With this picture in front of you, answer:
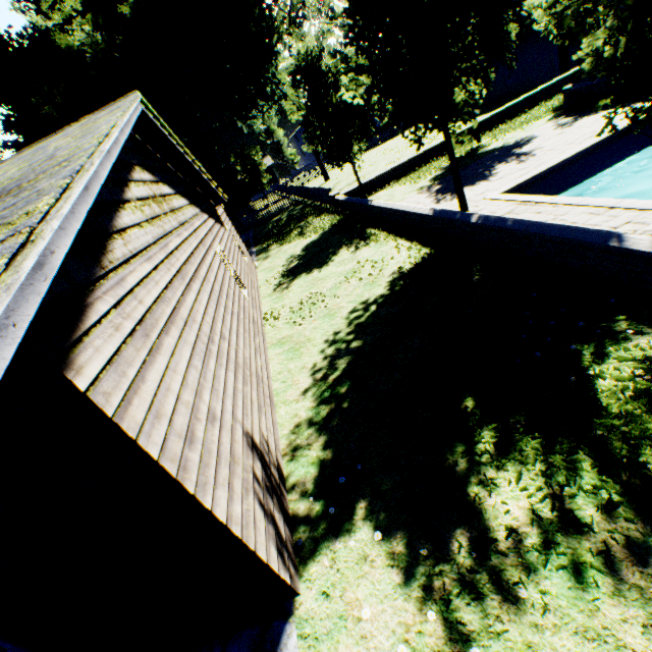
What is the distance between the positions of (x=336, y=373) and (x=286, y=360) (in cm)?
170

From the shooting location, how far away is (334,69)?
15.1m

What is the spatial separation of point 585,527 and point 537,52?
3438cm

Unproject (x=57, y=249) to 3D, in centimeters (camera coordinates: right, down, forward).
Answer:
(-137, -39, 167)

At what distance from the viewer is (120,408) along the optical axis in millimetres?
2307

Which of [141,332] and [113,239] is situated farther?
[113,239]

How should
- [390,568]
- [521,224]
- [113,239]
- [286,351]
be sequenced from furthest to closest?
[286,351], [521,224], [113,239], [390,568]

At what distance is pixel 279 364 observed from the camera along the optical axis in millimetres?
7602

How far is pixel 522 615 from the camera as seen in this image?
2.61m

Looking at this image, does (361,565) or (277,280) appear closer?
(361,565)

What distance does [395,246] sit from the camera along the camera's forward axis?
1042 cm

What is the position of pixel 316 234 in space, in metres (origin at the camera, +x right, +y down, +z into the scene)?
(-0.50, -4.75, 16.98)

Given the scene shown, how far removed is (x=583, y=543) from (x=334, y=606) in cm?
235

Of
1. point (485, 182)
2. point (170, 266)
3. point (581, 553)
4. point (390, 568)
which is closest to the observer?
point (581, 553)

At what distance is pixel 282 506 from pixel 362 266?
25.1ft

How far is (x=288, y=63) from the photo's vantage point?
1391 cm

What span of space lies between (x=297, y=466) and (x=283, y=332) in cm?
453

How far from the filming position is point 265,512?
361 centimetres

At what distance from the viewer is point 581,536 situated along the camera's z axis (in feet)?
9.36

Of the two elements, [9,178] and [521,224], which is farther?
[521,224]

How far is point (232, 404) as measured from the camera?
14.1 ft

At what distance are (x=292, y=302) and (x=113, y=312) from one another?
305 inches

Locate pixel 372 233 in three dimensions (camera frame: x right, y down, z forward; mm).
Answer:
(1825, -3630, 12836)
